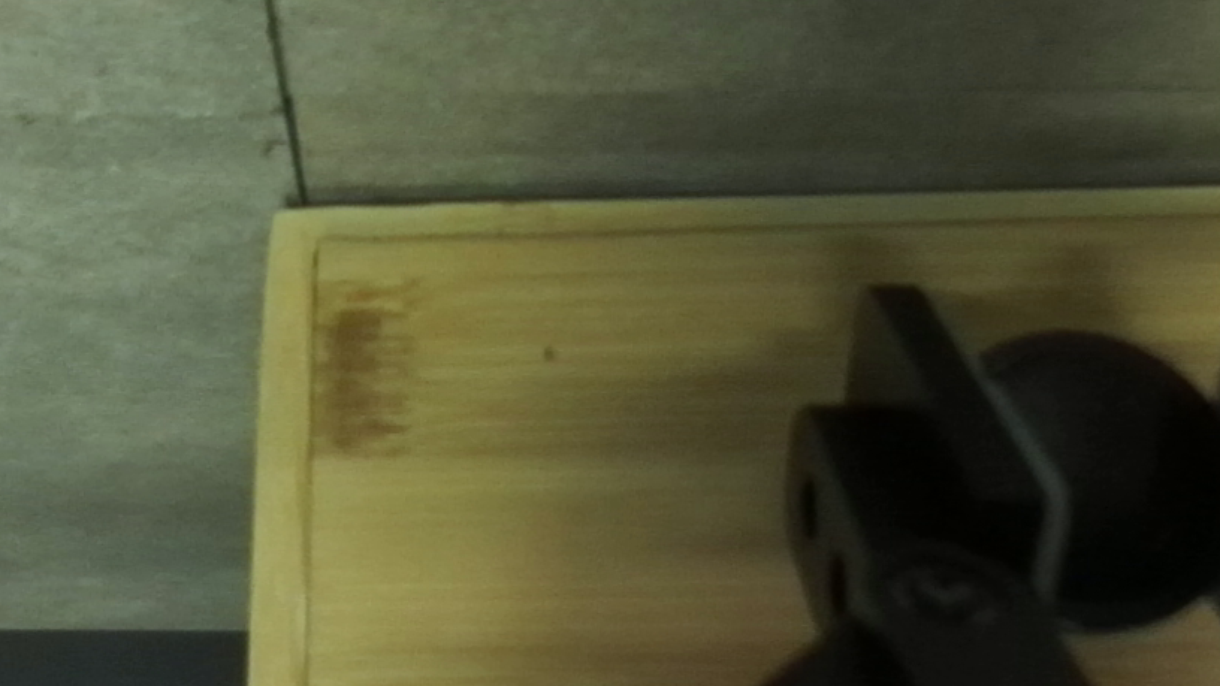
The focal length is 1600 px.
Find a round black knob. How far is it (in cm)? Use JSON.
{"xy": [1111, 479], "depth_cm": 15.4}
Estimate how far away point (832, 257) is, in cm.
18.4
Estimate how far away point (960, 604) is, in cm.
11.4
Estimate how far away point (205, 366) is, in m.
0.260
